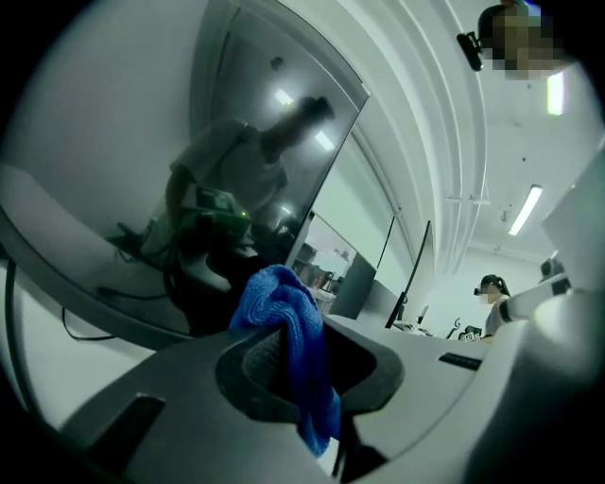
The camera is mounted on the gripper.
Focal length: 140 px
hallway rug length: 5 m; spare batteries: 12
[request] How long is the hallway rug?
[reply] 5 m
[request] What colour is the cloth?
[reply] Blue
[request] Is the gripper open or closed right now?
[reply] Closed on a cloth
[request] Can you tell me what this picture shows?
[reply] A fisheye view from a gripper holding a cloth in front of a large, dark, reflective screen in a white room, with people wearing dark headgear nearby.
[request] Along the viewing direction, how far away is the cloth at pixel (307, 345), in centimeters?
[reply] 8
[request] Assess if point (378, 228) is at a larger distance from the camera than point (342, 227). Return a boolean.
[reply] true
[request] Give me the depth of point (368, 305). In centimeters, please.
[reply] 45
